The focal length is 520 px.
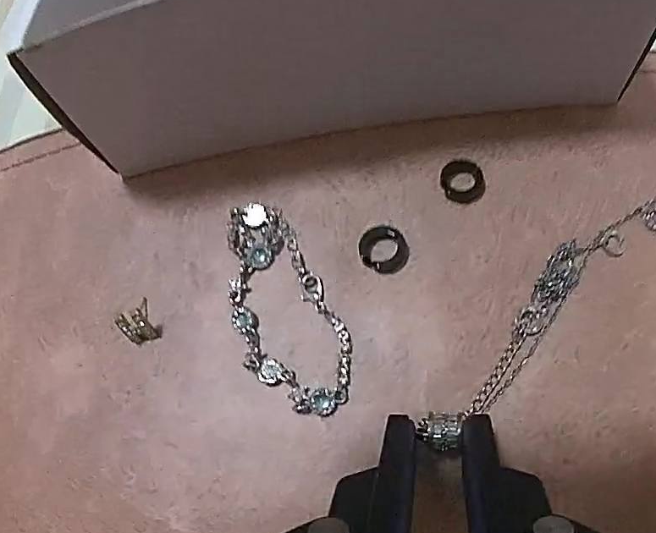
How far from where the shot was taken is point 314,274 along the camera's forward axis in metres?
0.151

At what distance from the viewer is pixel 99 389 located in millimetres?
150

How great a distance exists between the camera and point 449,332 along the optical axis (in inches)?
5.49

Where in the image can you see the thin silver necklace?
[546,304]

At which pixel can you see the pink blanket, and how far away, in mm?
(8, 440), 150 mm

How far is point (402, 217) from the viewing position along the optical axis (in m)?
0.153

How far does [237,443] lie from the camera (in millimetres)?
138

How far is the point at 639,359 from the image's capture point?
0.417 feet

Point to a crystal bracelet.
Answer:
(288, 313)

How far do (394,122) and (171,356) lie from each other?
10.1 centimetres

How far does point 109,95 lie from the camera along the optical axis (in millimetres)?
134

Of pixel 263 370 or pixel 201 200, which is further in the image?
pixel 201 200

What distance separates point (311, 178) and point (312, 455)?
0.273 feet

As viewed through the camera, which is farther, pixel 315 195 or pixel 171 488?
pixel 315 195

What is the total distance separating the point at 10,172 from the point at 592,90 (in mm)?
228

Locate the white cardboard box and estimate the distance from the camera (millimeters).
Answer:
(347,59), 134 millimeters

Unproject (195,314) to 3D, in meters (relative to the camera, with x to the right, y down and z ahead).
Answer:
(-0.041, 0.014, 0.153)

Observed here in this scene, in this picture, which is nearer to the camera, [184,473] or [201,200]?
[184,473]

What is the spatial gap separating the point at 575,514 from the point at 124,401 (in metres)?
0.135

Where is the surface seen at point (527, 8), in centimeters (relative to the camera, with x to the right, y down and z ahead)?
(4.9, -6.9, 11.7)

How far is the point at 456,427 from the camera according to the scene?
128mm
